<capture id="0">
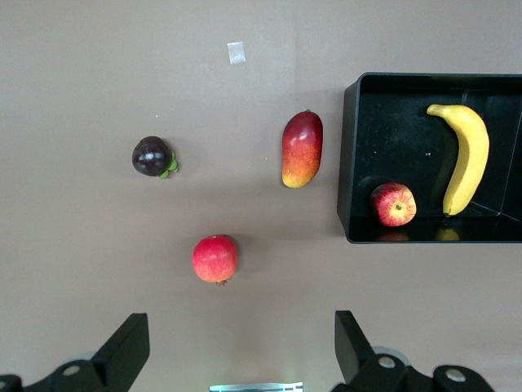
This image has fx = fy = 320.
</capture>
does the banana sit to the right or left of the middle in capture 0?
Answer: right
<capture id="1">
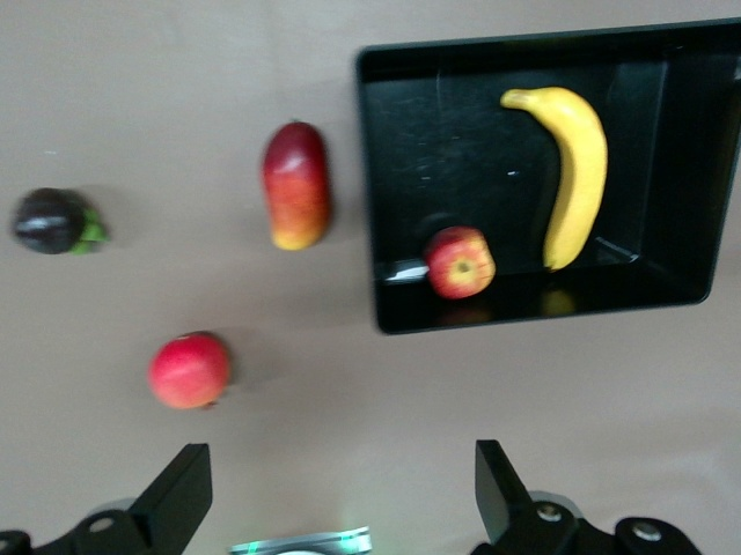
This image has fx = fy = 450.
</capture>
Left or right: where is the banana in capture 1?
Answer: right
